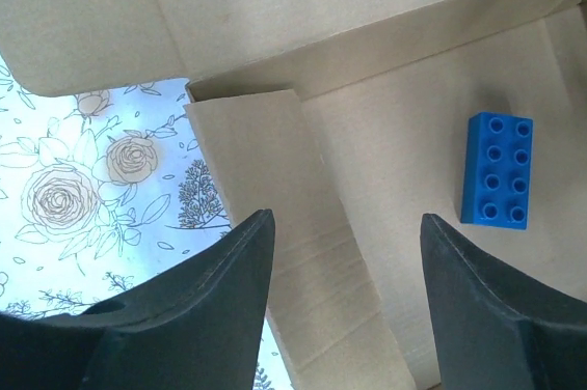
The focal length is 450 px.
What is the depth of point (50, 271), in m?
0.230
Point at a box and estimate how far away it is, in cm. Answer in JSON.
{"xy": [355, 27], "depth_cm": 19.4}
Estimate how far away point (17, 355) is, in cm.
4.0
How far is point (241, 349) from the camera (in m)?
0.107
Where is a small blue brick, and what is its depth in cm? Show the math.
Pixel: (499, 133)
Edges: (493, 225), (503, 114)
Span in the image = sqrt((503 - 493)^2 + (225 - 114)^2) = 111 px
True span: about 6.2 cm
Distance from the camera = focal length * true span / span in the image = 450 * 6.2 / 111 = 25.1 cm
